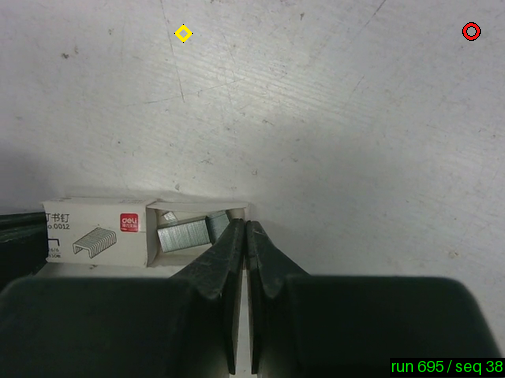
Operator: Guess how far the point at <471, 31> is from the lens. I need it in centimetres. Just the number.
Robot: 13.4
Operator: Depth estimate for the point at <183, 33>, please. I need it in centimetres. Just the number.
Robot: 14.4
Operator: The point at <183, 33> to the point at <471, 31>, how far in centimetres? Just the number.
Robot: 12.9
